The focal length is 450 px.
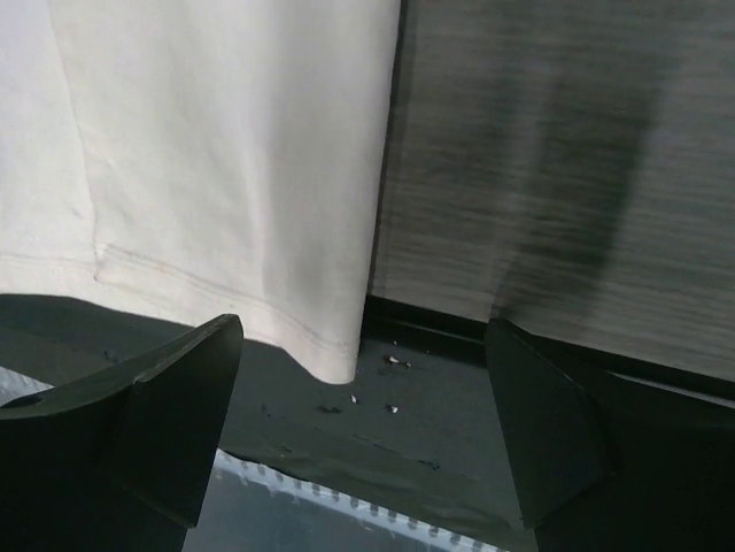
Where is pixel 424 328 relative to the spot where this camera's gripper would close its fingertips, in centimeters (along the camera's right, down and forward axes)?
(2.3, 0.2, 1.7)

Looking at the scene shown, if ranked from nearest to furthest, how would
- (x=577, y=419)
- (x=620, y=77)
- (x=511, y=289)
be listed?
1. (x=577, y=419)
2. (x=620, y=77)
3. (x=511, y=289)

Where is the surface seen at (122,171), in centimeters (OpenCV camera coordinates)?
(-9.7, -4.1, 17.6)

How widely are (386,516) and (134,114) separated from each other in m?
0.22

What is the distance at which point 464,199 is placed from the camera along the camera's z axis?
136 millimetres

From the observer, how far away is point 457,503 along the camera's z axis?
0.21 metres

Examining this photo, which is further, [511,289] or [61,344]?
[61,344]

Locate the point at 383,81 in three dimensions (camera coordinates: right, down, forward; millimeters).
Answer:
(4, -55, 126)

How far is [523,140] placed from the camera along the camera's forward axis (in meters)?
0.12

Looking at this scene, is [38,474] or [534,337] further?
[534,337]

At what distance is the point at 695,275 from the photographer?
124mm

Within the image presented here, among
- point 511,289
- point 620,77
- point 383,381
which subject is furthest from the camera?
point 383,381

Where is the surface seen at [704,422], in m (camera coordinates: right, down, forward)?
(0.050, 0.022, 0.067)

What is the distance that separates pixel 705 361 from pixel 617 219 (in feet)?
0.18

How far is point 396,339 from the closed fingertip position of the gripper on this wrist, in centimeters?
2.7

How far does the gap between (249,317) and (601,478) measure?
0.14 metres

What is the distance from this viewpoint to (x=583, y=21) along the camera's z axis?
104mm

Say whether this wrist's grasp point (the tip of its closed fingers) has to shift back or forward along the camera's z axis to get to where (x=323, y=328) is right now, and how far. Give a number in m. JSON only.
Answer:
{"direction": "forward", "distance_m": 0.020}

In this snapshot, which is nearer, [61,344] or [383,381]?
[383,381]

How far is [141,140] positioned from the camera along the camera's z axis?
0.542 ft

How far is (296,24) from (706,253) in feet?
0.42

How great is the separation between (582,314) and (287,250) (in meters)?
0.10

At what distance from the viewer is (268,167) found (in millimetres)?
153

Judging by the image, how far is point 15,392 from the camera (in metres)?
0.31

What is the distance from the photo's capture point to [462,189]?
135 millimetres

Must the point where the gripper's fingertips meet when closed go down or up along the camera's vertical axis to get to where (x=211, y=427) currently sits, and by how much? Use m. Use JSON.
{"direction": "down", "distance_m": 0.024}
